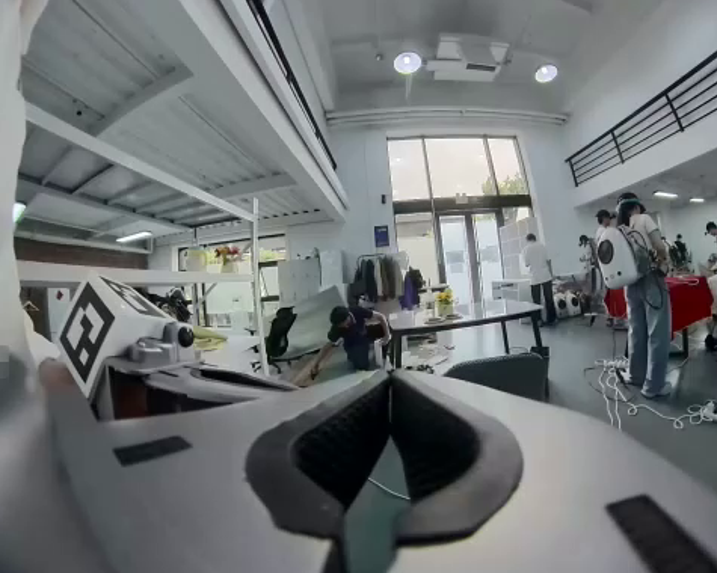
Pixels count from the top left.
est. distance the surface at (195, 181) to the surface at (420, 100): 4.82m
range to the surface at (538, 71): 2.40m
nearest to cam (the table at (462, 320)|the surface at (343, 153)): the table at (462, 320)
